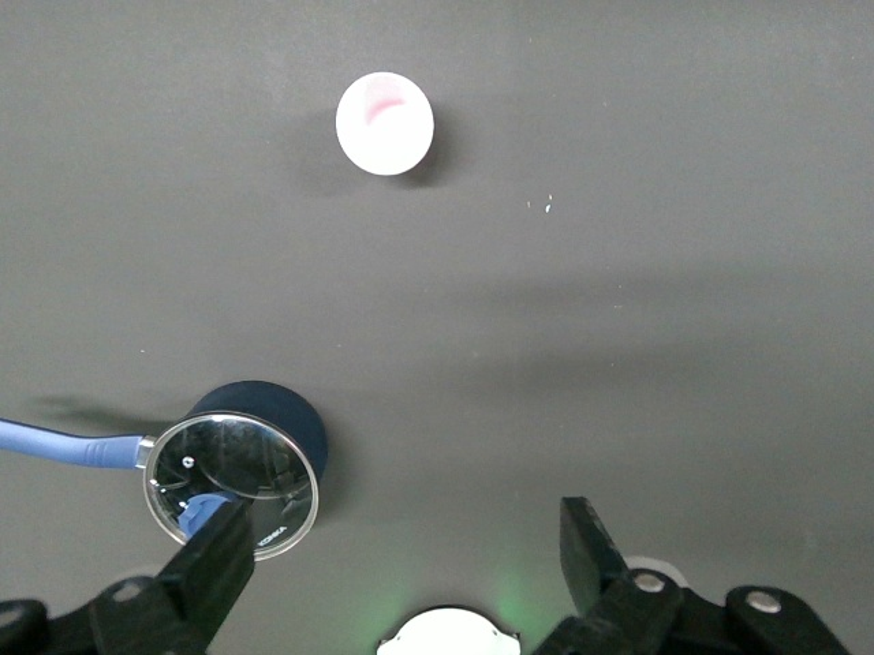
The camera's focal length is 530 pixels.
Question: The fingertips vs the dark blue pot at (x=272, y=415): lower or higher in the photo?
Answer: lower

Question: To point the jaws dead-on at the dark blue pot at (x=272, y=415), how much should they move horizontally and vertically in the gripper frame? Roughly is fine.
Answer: 16 centimeters to the left / 5 centimeters down

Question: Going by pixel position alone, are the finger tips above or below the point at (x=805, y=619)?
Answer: above

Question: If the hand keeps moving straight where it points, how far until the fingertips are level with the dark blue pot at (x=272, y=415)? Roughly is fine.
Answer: roughly 35 centimeters

